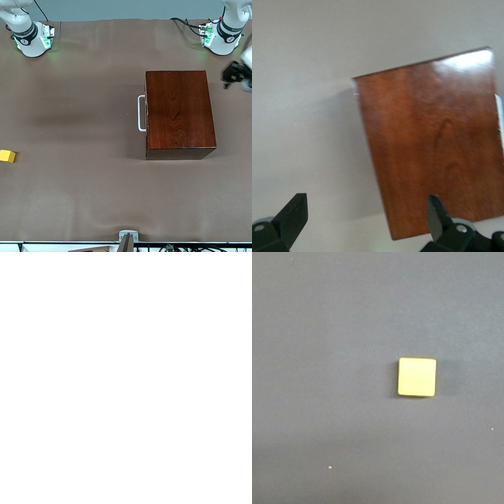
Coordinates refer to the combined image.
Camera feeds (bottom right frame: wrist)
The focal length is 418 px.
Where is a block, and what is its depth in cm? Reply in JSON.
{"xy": [417, 378], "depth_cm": 55.7}
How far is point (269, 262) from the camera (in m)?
0.580
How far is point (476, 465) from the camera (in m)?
0.622
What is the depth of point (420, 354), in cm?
59.9
